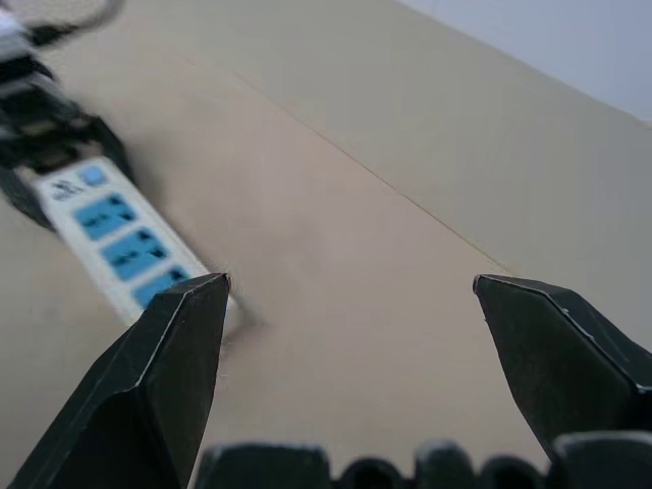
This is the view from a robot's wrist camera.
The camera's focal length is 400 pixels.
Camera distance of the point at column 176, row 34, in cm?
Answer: 51.2 centimetres
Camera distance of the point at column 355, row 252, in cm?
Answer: 33.4 centimetres
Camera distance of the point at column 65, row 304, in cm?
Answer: 26.7 centimetres
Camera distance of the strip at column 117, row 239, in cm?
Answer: 26.6 centimetres
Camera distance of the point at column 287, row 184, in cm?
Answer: 37.1 centimetres
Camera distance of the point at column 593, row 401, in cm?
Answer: 6.4 centimetres
